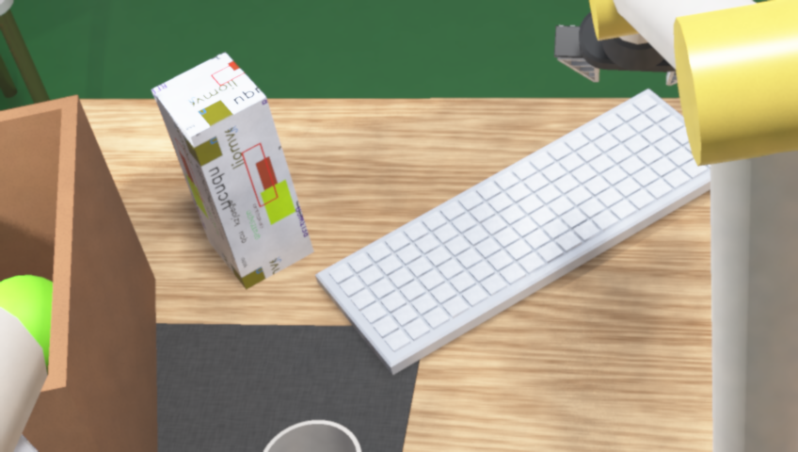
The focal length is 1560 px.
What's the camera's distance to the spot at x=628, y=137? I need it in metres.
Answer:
1.39 m
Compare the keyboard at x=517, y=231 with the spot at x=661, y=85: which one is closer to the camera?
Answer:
the keyboard at x=517, y=231
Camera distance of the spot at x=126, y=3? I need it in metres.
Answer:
3.23 m
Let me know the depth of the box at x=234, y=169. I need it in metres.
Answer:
1.28 m
